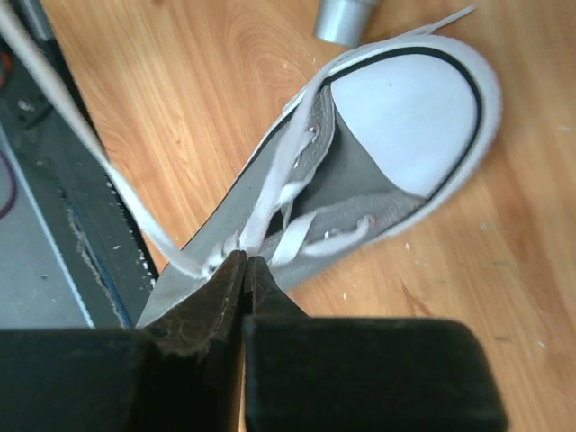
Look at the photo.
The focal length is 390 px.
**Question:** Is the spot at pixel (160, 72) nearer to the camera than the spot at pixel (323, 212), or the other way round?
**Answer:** The spot at pixel (323, 212)

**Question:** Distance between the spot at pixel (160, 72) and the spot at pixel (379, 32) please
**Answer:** 156 mm

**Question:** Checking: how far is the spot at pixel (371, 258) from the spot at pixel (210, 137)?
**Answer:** 136 mm

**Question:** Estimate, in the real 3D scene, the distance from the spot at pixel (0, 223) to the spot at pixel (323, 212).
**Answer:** 435 mm

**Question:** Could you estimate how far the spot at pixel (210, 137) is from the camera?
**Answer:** 268 mm

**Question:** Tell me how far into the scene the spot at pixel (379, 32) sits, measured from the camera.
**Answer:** 202 mm

